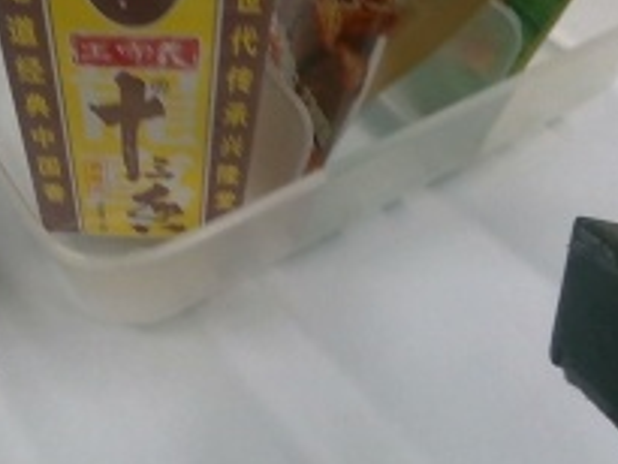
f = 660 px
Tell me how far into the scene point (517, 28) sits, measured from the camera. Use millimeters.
It's roughly 189 millimeters from the lens.
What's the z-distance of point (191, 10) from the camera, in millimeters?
I'd estimate 132 millimeters.
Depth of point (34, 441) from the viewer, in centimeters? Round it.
17 centimeters from the camera.
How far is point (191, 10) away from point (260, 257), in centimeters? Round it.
Roughly 8 centimeters.
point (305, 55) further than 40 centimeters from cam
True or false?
false
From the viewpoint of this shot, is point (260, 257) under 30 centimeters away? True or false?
true
